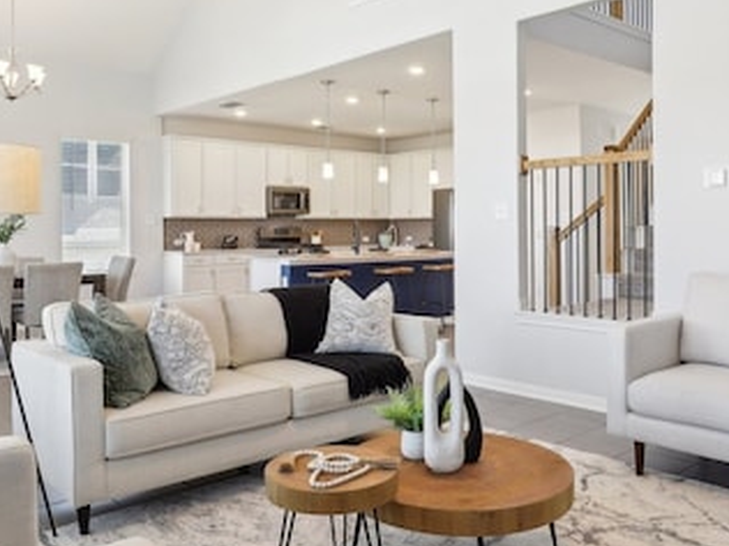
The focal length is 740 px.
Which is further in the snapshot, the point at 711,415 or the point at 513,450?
the point at 711,415

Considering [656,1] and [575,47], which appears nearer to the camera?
[656,1]

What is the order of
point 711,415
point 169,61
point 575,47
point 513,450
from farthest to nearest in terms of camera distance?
point 169,61 > point 575,47 > point 711,415 > point 513,450

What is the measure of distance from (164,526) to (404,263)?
18.2 ft

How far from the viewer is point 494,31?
503 cm

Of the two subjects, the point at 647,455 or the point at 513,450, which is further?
the point at 647,455

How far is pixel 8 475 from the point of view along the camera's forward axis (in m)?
1.81

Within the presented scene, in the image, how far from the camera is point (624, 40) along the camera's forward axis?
6.24m

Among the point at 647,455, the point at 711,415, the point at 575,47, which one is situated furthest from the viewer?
the point at 575,47

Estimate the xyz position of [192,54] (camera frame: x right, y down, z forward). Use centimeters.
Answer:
(-200, -256, 837)

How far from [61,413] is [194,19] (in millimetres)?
6520

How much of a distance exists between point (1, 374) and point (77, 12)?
13.9ft

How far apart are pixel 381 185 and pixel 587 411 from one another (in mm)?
7045

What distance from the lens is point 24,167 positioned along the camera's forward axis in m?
2.87

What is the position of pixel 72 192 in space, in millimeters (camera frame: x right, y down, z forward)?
(-3452, -967, 8580)

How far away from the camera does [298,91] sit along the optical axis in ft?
25.0

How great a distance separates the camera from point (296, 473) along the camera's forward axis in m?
2.24

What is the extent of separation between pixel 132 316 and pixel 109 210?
5.88 metres

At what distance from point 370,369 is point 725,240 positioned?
208cm

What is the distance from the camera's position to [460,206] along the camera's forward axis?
5.38 m

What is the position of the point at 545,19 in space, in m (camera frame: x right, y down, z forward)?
(1.25, -1.77, 5.02)

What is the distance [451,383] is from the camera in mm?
2431

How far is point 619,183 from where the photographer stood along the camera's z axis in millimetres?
5991
